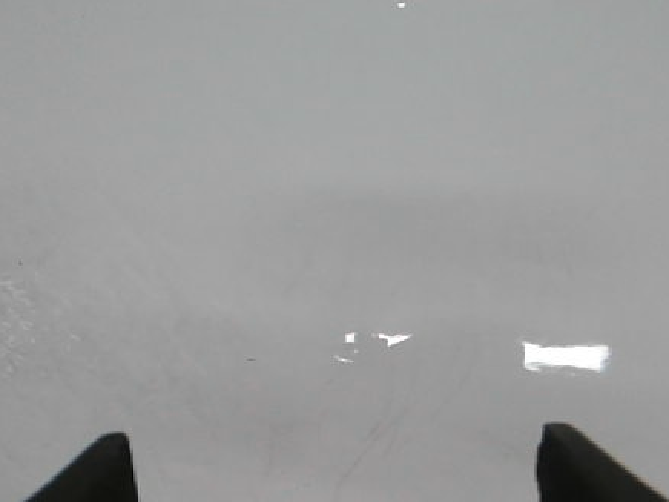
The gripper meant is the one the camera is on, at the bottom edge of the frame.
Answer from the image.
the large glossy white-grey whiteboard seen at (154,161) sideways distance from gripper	6.8 centimeters to the left
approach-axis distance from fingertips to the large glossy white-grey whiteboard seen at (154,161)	18.9 centimeters
